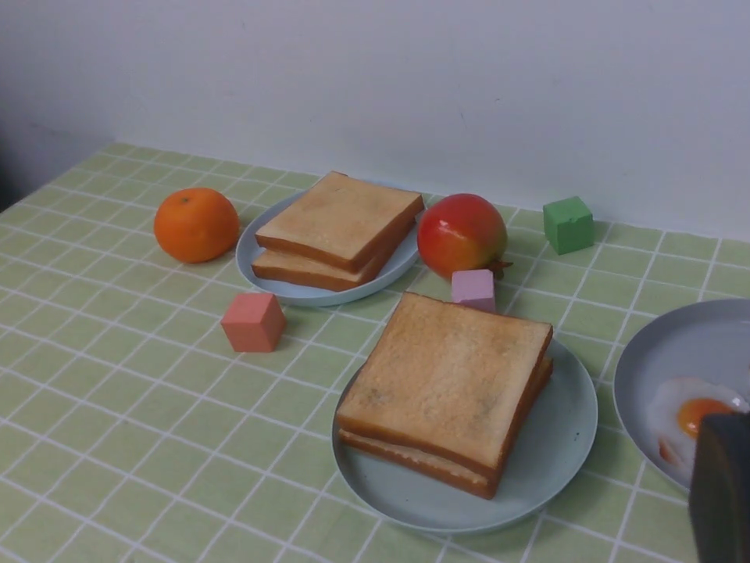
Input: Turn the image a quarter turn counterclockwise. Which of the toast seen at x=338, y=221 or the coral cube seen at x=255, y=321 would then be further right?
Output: the coral cube
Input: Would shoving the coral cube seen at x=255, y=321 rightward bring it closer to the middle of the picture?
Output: yes
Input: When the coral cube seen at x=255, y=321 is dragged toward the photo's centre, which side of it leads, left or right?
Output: right
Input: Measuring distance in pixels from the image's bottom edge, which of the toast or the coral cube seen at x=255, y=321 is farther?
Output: the toast
